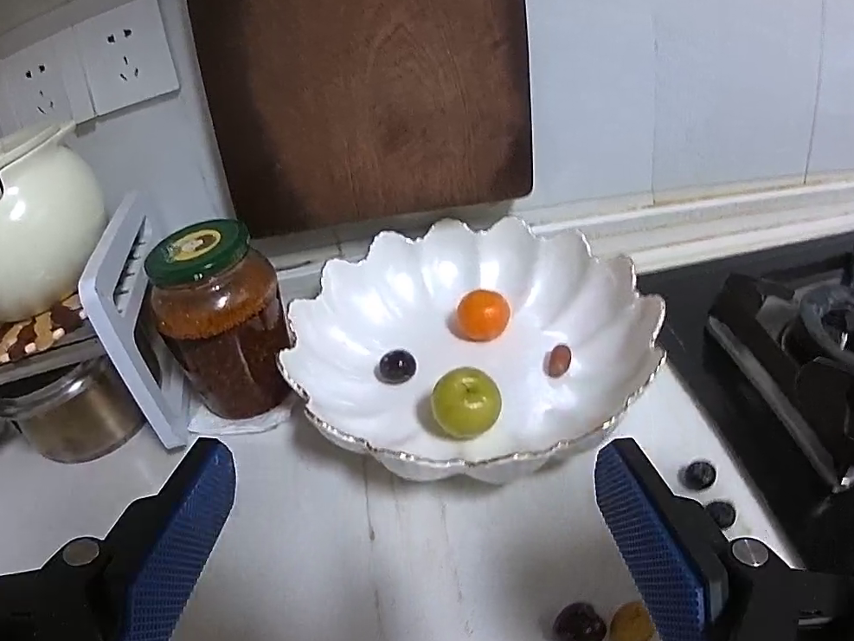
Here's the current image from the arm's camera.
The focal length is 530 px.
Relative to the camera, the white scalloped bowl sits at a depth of 47.2 centimeters.
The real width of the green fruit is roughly 4.6 centimeters.
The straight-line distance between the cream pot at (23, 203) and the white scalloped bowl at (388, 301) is 31.6 centimeters.
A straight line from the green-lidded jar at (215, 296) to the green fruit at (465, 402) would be 18.5 centimeters long.
